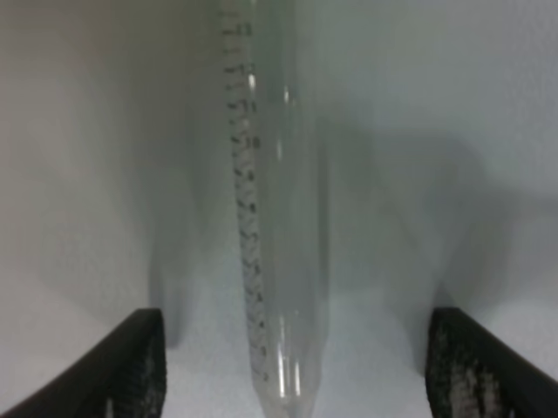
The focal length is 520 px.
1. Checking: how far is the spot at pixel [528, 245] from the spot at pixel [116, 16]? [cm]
10.3 cm
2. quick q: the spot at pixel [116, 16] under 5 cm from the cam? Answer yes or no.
no
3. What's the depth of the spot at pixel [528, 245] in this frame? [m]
0.119 m
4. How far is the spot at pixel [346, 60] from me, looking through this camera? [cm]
11.1 cm
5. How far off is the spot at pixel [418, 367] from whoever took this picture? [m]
0.090 m
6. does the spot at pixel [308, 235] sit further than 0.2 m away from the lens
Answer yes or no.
no
